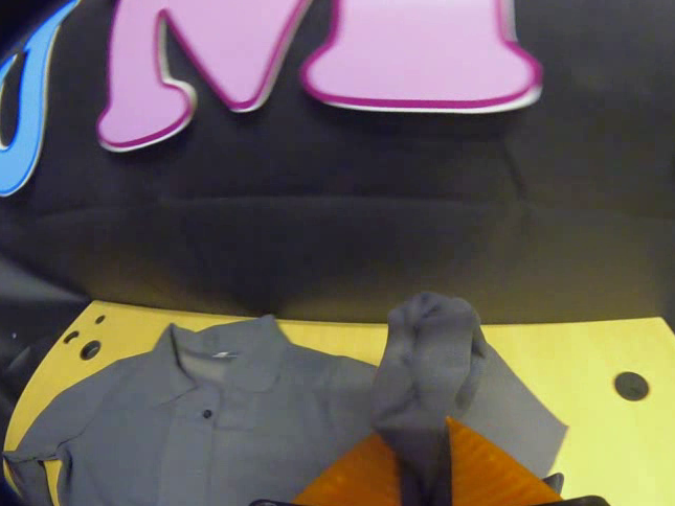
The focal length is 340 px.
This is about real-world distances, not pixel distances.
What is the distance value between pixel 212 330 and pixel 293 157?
33.6cm

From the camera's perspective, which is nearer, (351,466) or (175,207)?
(351,466)

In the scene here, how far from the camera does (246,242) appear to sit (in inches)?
13.45

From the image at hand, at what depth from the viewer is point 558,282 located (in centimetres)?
32.0

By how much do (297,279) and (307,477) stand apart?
239mm

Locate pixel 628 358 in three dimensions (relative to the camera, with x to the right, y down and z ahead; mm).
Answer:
(382, 159, 306)

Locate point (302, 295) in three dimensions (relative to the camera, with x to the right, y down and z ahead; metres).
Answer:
(-0.043, 0.057, 0.404)

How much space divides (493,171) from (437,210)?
61 mm

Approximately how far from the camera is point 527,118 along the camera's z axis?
0.196 meters

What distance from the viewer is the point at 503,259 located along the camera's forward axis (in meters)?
0.307

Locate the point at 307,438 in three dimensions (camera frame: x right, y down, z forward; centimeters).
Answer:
(-4.3, 21.5, 30.2)

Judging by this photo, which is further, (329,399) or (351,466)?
(329,399)

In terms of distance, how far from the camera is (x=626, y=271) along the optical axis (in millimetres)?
285

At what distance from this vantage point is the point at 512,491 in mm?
64

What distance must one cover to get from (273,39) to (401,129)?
0.121 metres

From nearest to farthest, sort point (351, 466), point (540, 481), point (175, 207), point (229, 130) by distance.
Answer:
point (540, 481), point (351, 466), point (229, 130), point (175, 207)

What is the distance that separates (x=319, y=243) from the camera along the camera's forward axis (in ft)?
1.076

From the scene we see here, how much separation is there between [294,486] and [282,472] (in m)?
0.023

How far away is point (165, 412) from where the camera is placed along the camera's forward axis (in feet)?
1.146

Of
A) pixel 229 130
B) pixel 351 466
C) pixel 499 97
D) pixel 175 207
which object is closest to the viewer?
pixel 351 466

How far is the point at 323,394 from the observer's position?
13.87 inches

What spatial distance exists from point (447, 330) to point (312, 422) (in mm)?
245

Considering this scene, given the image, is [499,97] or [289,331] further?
[289,331]
